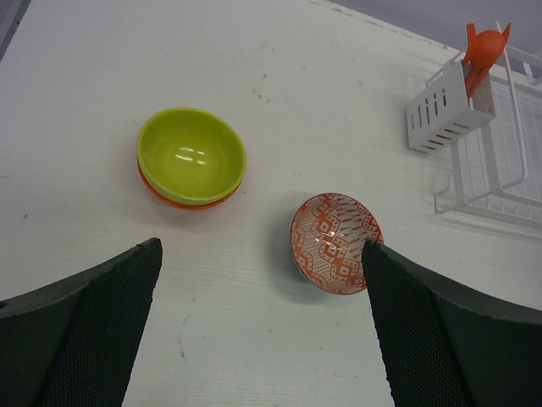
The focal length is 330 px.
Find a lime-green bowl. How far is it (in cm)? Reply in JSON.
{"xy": [190, 153], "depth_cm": 37.6}
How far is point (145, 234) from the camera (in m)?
0.36
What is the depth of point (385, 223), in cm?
46.3
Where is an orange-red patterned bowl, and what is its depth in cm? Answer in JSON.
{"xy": [332, 225], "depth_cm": 41.9}
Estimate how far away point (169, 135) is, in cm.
36.0
